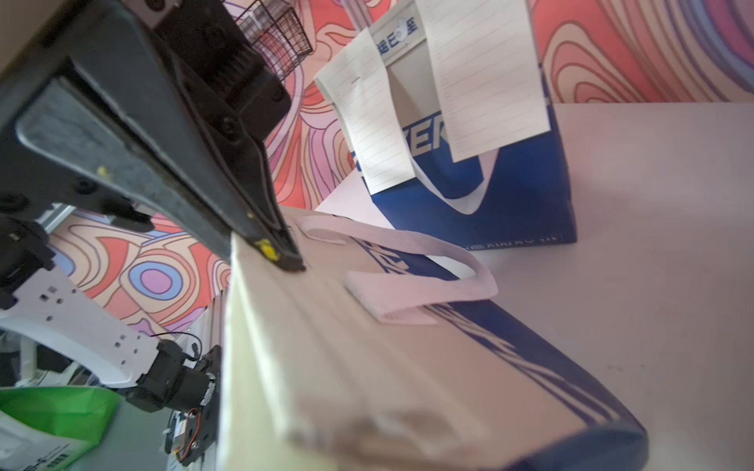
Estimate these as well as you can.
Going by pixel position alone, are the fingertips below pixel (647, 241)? yes
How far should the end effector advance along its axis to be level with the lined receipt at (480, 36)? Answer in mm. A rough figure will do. 188
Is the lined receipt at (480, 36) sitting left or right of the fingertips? right
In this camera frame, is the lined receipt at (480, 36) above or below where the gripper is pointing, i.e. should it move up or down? up
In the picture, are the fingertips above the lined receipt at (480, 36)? no
